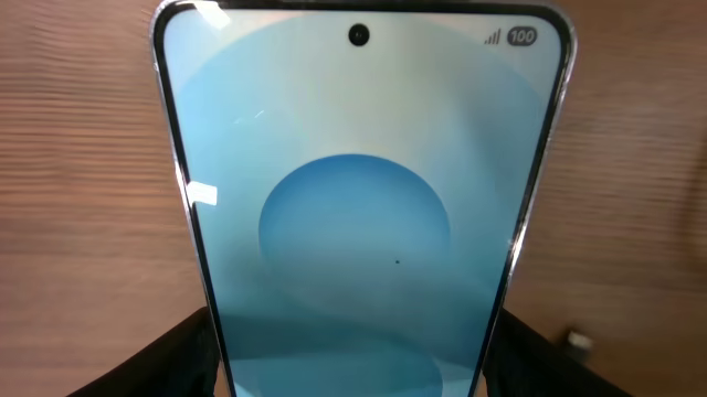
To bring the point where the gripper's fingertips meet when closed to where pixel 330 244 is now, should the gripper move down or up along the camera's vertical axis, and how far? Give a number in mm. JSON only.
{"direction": "up", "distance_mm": 24}

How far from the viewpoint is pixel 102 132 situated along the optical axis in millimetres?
139

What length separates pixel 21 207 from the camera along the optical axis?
149mm

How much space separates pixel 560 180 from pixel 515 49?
4.21 inches

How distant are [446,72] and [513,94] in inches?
0.51

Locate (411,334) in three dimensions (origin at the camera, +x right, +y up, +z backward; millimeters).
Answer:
(14, -33, -88)

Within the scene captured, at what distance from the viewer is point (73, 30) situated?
0.126m

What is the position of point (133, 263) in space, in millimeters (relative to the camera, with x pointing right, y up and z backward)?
(-99, -29, -160)

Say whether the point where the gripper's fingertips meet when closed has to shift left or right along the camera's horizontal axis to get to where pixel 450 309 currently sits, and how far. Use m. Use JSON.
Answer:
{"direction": "right", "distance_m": 0.024}

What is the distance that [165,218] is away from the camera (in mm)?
152

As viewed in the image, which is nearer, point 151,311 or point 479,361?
point 479,361

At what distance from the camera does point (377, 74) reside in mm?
63

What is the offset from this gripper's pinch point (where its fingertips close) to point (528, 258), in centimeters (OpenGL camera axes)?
(8.0, 0.7, -6.7)

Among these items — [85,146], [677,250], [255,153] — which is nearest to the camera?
[255,153]

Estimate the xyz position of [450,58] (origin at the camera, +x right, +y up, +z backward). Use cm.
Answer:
(1.7, 2.4, -6.2)

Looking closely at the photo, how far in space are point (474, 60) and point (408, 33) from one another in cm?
1.2

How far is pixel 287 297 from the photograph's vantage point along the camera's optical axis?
84 mm

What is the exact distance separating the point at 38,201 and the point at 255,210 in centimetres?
13.4

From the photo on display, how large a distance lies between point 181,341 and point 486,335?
6.8 cm

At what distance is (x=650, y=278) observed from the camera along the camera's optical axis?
16.7cm

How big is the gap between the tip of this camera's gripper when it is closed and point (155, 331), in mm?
128

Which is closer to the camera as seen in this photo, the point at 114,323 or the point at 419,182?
the point at 419,182

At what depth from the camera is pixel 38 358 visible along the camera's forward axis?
17.9cm

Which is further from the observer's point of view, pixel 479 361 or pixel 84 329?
pixel 84 329

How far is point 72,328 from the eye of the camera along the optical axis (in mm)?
172

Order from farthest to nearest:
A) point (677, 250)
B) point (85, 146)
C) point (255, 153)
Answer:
1. point (677, 250)
2. point (85, 146)
3. point (255, 153)

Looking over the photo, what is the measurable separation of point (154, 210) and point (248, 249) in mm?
95
